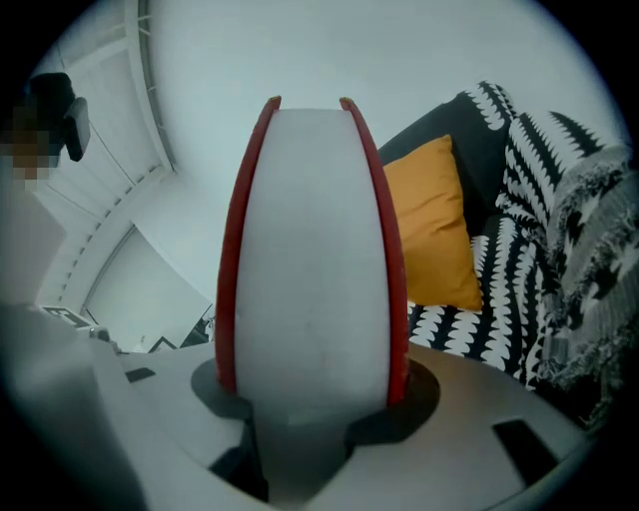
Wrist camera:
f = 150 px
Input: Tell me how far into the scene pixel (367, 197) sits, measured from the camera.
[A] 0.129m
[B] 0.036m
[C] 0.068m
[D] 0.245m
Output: C
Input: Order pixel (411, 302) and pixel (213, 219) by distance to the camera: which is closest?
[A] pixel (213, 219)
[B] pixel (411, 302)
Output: B
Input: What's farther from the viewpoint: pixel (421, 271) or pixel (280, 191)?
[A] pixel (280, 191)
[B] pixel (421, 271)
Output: B
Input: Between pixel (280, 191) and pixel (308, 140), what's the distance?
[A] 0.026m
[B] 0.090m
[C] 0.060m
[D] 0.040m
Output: D
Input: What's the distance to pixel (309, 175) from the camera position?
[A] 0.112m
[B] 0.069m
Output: B
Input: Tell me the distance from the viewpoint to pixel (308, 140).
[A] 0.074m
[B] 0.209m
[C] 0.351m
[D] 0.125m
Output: A
